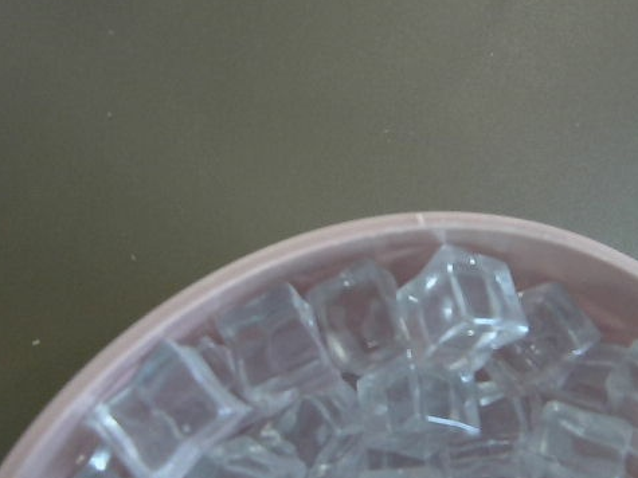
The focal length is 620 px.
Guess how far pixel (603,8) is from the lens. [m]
Around 0.249 meters
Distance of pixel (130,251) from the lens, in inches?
Around 8.3 inches
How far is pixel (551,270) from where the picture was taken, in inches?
Around 5.9 inches
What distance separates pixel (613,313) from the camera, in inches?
Around 6.1 inches
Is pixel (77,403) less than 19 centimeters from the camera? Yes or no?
Yes
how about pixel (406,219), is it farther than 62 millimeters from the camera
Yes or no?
Yes
